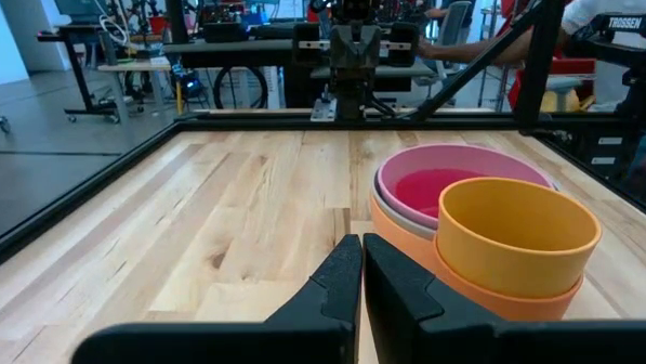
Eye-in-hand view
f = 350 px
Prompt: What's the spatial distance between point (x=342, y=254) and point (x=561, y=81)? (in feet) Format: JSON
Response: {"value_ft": 7.9}

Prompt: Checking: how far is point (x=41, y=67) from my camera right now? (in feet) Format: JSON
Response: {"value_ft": 16.8}

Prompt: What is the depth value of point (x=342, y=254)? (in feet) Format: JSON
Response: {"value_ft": 0.3}

